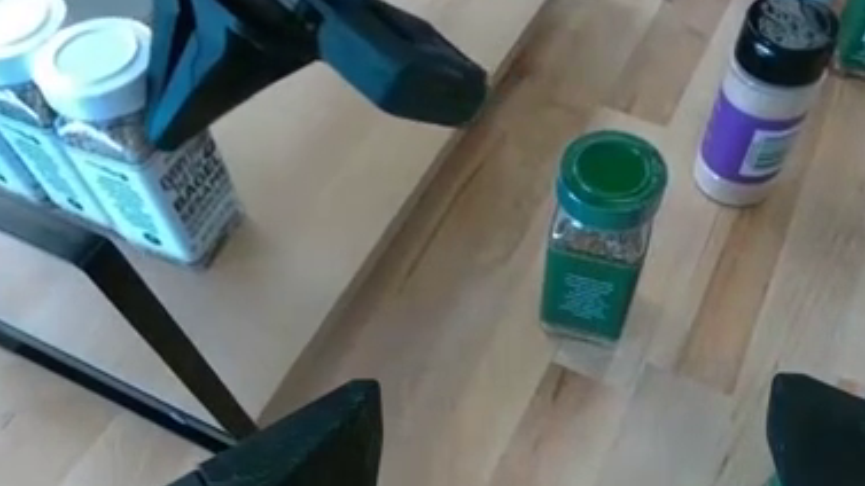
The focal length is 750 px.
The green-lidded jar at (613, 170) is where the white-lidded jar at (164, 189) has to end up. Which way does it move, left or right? right
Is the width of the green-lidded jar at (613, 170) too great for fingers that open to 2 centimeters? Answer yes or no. Yes.
